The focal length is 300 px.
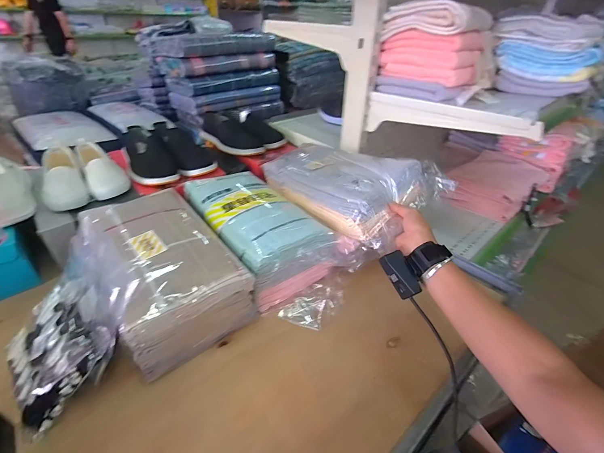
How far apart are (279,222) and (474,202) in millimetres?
646

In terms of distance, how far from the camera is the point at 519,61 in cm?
65.6

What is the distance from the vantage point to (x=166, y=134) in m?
0.791

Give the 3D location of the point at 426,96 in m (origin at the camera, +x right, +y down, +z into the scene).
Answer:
(0.256, -0.267, 0.605)

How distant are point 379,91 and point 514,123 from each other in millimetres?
292

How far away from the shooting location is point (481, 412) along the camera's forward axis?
744 mm

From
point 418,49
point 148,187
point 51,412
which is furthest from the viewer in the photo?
point 148,187

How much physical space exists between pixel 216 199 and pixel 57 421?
417 millimetres

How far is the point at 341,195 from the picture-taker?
0.556 metres

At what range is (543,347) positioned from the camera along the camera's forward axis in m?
0.338

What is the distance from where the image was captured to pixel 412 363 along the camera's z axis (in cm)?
45.3

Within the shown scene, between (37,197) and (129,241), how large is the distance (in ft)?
1.072

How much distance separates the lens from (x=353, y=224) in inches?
20.47

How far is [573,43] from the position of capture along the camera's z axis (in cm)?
58.5

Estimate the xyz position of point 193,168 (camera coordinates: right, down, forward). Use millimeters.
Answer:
(-274, -146, 747)

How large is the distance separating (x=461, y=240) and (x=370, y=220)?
14.96 inches

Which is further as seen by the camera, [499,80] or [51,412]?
[499,80]

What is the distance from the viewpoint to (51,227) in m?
0.559

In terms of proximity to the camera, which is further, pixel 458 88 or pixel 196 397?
pixel 458 88

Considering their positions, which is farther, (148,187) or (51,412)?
(148,187)

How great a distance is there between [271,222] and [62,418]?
0.399 meters

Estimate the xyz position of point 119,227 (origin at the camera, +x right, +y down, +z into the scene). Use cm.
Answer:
(-31.3, 0.1, 50.5)

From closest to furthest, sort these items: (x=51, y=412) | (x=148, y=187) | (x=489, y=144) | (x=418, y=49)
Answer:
(x=51, y=412)
(x=418, y=49)
(x=148, y=187)
(x=489, y=144)
